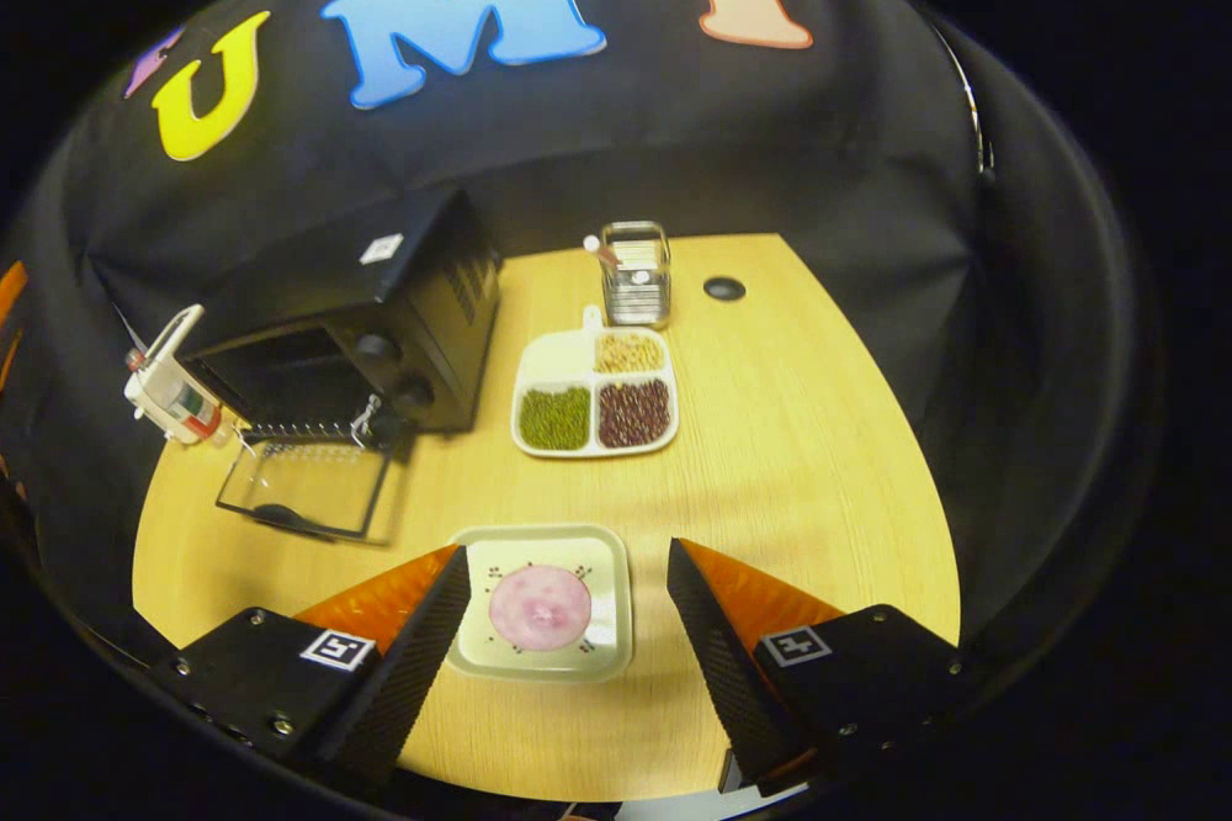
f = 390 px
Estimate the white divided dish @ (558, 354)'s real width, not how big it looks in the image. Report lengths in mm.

I'd estimate 159 mm.

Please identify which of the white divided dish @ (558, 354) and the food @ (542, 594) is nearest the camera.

The food sits closer.

